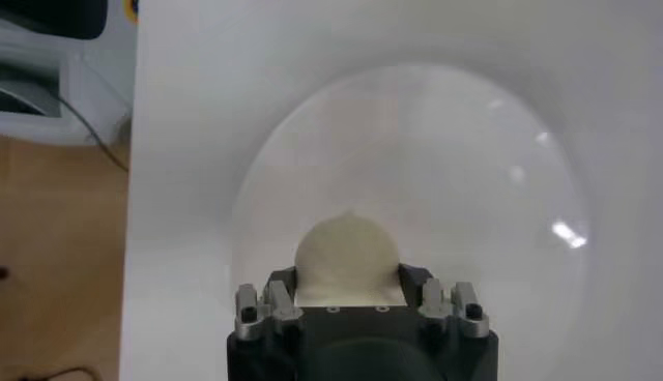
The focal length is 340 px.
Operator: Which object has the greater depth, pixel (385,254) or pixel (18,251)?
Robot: pixel (18,251)
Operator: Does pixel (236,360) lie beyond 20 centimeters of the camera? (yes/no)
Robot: no
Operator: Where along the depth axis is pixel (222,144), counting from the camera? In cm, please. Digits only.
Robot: 28.1
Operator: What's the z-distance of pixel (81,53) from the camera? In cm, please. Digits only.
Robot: 71.7
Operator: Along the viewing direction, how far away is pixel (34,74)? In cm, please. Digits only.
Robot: 71.7
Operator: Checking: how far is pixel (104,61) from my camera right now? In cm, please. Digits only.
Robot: 72.7
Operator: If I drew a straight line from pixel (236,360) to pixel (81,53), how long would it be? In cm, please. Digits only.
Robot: 85.1
